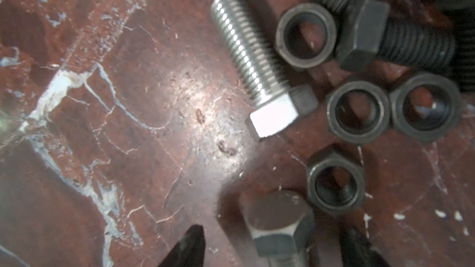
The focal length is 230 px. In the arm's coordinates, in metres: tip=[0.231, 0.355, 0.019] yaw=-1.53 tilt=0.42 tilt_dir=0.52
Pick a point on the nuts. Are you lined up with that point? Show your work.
Nuts: pixel (355, 109)
Spot straight below the gripper: (267, 236)
Gap right in the picture: about 0.034 m
Gap up in the picture: about 0.048 m
Picture right, in the arm's axes = (cos(yaw), sin(yaw)) = (cos(-1.53), sin(-1.53)) = (0.041, -0.999)
Picture up, in the arm's axes = (-sin(yaw), cos(yaw)) = (0.999, 0.041)
Move = gap right * picture right + gap up * picture up = 0.034 * (0.041, -0.999) + 0.048 * (0.999, 0.041) = (0.049, -0.032) m
Goal = tip + move = (0.231, 0.355) + (0.049, -0.032) = (0.280, 0.323) m
Distance to move = sqrt(0.049^2 + (-0.032)^2) = 0.059 m
Lined up (within 0.02 m)? 0.059 >= 0.02, so no
